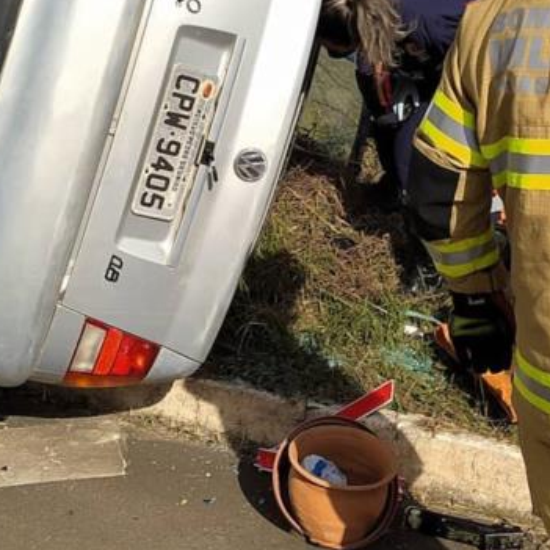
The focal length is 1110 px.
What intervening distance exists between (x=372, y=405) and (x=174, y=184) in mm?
1004

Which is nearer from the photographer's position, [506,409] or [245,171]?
[245,171]

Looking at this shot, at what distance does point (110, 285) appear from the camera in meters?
3.08

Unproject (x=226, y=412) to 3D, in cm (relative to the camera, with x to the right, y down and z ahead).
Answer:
(-17, 49, 401)

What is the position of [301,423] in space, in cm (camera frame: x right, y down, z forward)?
(9, 49, 370)

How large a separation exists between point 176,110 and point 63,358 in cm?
75

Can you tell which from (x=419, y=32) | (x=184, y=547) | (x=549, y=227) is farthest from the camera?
(x=419, y=32)

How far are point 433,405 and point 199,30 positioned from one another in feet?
5.31

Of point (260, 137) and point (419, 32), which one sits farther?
point (419, 32)

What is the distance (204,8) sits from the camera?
295cm

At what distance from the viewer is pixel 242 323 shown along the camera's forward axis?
14.4ft

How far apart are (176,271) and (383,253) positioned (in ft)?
6.08

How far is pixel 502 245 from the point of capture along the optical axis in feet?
14.1

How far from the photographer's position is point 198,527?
3499 millimetres

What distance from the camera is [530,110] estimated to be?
2.07 meters

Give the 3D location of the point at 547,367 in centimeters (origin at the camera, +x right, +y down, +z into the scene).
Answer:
(54, 18, 221)

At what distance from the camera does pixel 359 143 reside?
18.6ft

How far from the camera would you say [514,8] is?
6.96 ft

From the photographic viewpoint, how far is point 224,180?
10.2 ft

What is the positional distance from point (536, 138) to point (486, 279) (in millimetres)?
570

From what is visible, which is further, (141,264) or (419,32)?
(419,32)

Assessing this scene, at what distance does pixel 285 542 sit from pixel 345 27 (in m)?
1.86

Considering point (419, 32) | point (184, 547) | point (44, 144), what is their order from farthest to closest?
1. point (419, 32)
2. point (184, 547)
3. point (44, 144)
